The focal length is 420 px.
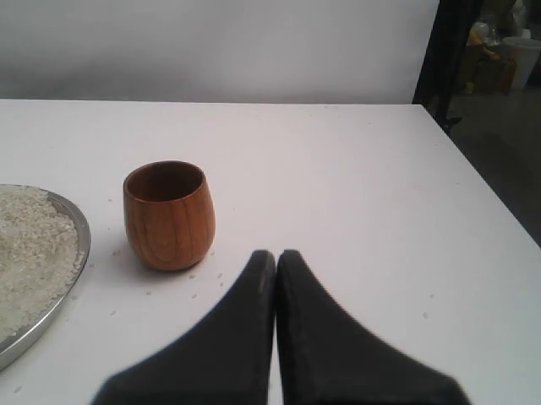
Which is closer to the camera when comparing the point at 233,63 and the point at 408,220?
the point at 408,220

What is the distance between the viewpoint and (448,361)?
0.305 metres

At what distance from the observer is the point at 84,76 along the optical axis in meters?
0.716

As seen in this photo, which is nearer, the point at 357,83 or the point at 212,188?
the point at 212,188

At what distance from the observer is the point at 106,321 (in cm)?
32.4

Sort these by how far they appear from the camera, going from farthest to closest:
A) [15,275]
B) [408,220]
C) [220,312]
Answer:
[408,220]
[15,275]
[220,312]

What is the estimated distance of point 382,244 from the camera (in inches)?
16.15

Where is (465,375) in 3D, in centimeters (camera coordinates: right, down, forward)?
(13.8, 13.5, 29.7)

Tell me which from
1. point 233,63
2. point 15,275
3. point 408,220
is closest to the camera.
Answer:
point 15,275

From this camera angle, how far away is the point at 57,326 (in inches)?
12.57

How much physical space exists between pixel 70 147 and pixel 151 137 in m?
0.103

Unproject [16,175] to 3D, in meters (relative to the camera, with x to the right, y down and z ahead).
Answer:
(-0.293, -0.012, 0.487)

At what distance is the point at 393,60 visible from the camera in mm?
677

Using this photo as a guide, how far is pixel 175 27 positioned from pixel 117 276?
44.4cm

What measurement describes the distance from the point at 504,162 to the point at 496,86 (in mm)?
1421

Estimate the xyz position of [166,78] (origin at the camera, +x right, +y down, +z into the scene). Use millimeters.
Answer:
(-175, -181, 709)

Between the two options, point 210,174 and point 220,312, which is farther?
point 210,174

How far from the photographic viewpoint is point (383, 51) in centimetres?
67.0

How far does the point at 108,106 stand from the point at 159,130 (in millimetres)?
120

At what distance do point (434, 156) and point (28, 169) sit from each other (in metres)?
0.512

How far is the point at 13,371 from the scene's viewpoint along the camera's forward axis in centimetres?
28.7

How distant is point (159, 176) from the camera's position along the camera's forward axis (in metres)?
0.378

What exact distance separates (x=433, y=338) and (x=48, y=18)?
697 mm
